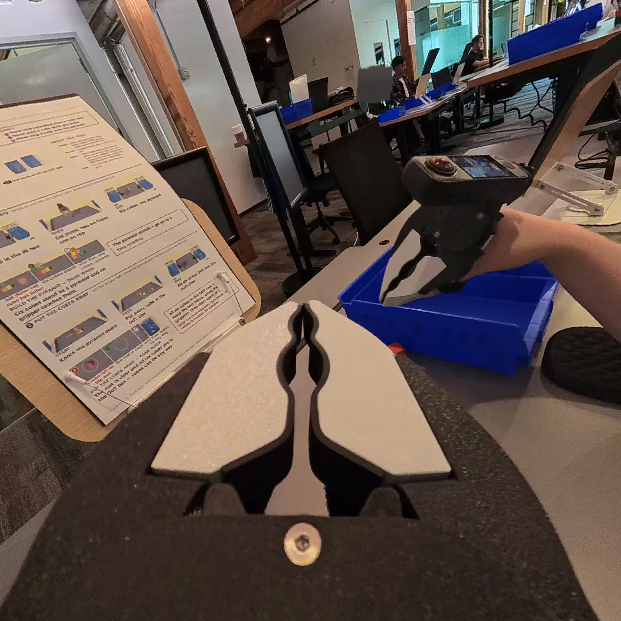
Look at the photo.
which one is more distant the surface at x=152, y=59 or the surface at x=518, y=250
Reply in plain English.
The surface at x=152, y=59, I'd say.
Give the range difference of the surface at x=555, y=409 relative to the surface at x=609, y=514. Reply in plain English.
About 3.9 inches.
In terms of depth, which comes first from the camera: the surface at x=493, y=194 or the surface at x=63, y=52? Reply in plain English.
Going with the surface at x=493, y=194.
Along the viewing direction, how far away is the surface at x=509, y=357? Reply in plain English.
The camera is 16.6 inches from the surface at x=509, y=357.
What's the spatial distance between the surface at x=493, y=194 and the surface at x=555, y=409? Reply in plain English.
About 11.4 inches, straight-line.
